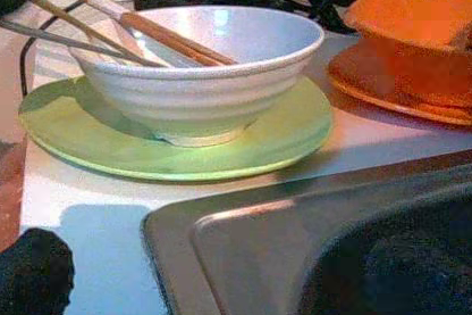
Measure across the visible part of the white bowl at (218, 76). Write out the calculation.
Actual size ≈ 11.8 cm
Opposite edges: (86, 76), (298, 76)
Size in pixels = 298 - 86 = 212 px
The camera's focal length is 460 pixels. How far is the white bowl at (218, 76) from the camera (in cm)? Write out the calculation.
Depth = focal length × actual size / size in pixels = 460 × 11.8 / 212 = 25.6 cm
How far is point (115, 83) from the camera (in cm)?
24.1
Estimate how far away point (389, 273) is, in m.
0.092
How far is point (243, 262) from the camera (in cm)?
21.1
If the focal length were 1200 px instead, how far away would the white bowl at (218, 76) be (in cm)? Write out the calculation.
Depth = focal length × actual size / size in pixels = 1200 × 11.8 / 212 = 66.8 cm
